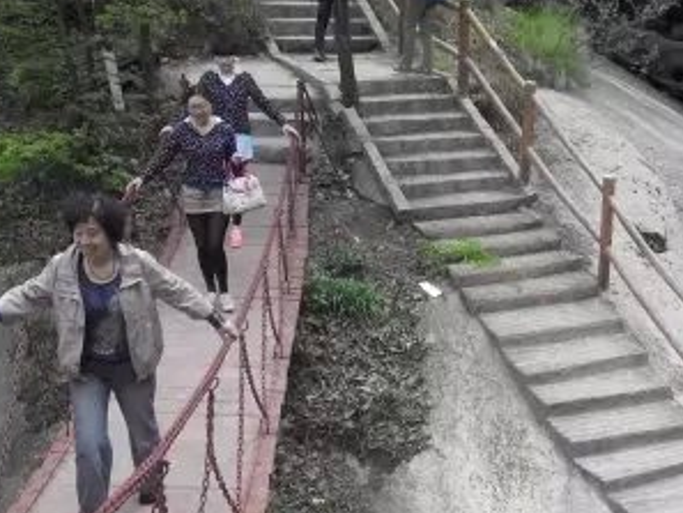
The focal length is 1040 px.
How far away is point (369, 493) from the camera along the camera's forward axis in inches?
305

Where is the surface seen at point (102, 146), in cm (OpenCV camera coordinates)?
(-237, -113, 1100)

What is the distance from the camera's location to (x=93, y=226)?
5334 millimetres

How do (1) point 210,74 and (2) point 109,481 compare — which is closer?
(2) point 109,481

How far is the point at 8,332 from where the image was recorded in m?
9.84

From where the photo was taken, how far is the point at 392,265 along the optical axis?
988cm

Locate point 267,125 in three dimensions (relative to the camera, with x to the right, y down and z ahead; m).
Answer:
(-0.81, -1.50, 12.07)

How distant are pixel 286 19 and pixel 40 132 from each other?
428 cm

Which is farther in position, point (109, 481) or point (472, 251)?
point (472, 251)

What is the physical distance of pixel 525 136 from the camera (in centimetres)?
1090

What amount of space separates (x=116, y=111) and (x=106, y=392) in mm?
6289

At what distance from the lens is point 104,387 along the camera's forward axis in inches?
227

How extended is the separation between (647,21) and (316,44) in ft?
25.5

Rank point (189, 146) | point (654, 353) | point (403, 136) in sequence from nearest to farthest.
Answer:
point (189, 146), point (654, 353), point (403, 136)

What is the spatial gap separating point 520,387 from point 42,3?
23.0 ft

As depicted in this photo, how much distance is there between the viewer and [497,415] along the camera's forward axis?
8727 mm

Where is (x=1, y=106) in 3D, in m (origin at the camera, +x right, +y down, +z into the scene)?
(-3.67, -1.65, 12.09)

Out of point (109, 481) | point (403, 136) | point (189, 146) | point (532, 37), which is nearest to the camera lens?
point (109, 481)

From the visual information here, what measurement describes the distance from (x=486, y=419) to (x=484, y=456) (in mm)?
409

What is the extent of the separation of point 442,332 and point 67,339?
444 centimetres

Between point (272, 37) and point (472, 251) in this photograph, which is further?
point (272, 37)

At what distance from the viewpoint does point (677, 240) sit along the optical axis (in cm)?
1129

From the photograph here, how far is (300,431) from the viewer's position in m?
7.98
